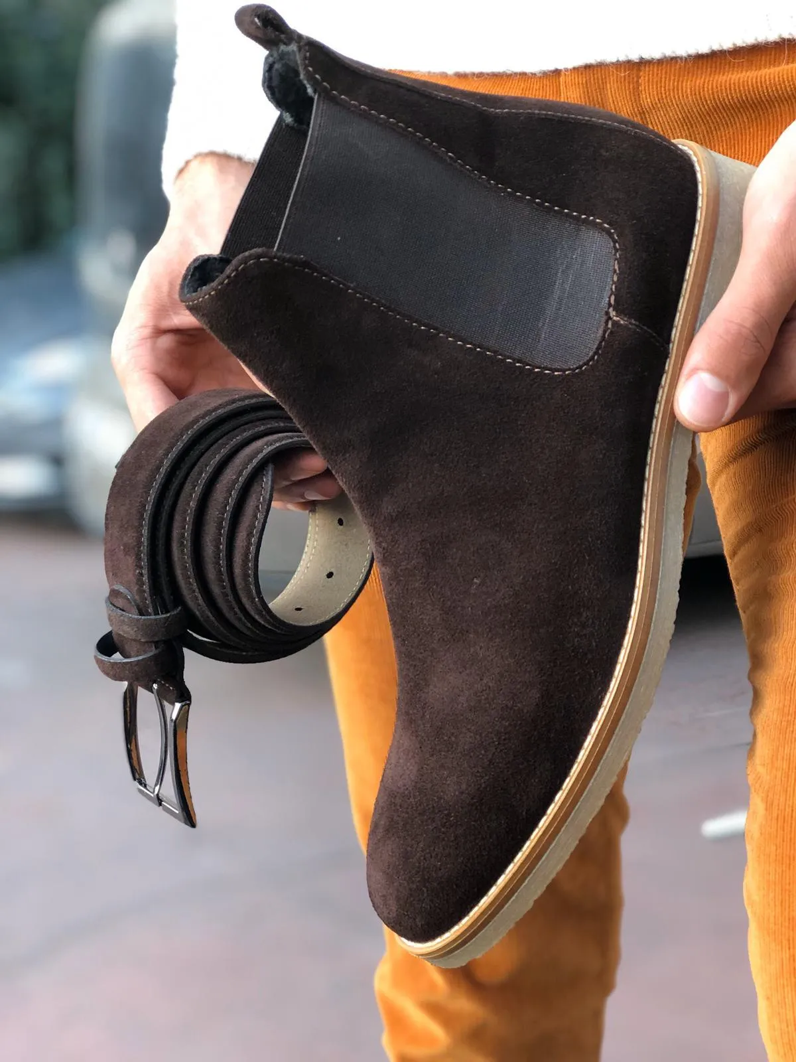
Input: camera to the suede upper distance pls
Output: 0.533 m
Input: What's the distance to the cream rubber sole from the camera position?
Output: 0.525 m
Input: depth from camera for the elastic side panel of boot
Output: 0.524 m
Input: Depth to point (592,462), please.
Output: 0.524 m
